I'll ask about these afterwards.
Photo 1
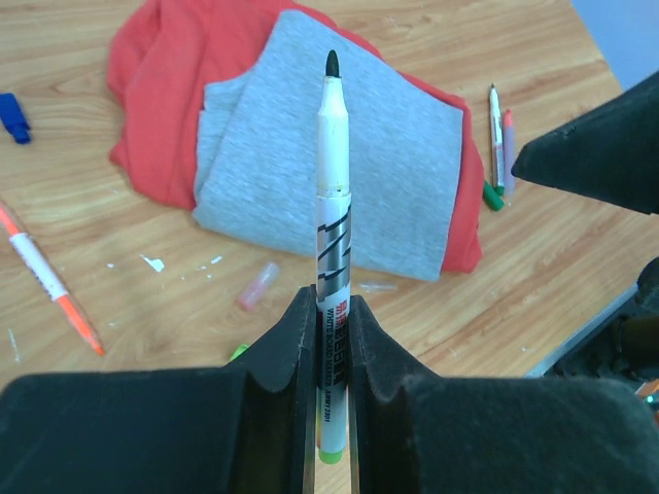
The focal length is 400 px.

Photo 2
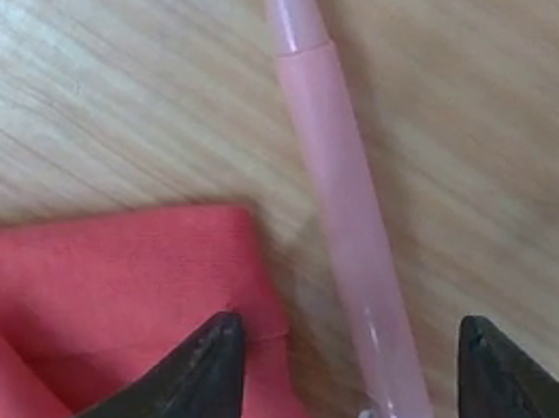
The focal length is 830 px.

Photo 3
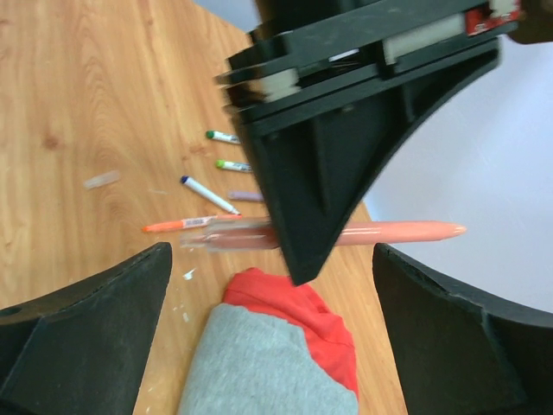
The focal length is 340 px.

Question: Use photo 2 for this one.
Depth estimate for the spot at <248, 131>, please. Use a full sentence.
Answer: The depth of the spot at <248, 131> is 152 mm.

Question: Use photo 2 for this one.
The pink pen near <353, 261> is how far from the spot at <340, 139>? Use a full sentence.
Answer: The actual distance between the spot at <340, 139> and the pink pen near <353, 261> is close to 24 mm.

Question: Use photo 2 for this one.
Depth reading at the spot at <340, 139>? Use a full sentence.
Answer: The spot at <340, 139> sits 148 mm from the camera.

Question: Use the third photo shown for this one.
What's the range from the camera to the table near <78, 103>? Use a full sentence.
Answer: Along the camera's viewing axis, the table near <78, 103> is 332 mm out.

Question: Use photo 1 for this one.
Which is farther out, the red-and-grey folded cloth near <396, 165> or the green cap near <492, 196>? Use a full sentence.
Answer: Given the red-and-grey folded cloth near <396, 165> and the green cap near <492, 196>, the farther one from the lens is the green cap.

